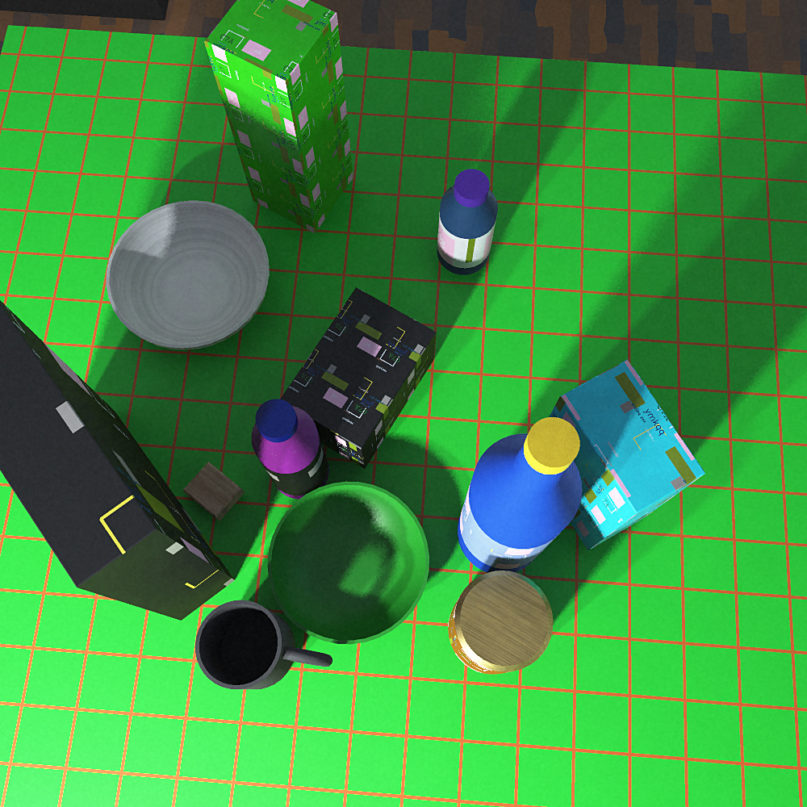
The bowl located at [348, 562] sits 78.4 cm from the camera.
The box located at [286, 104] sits 69.5 cm from the camera.
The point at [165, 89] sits 94.0 cm from the camera.
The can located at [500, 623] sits 66.5 cm from the camera.
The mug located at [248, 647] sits 76.2 cm from the camera.
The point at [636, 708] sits 75.1 cm from the camera.
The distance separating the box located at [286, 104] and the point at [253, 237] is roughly 18.0 cm.
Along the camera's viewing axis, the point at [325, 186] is 84.8 cm out.
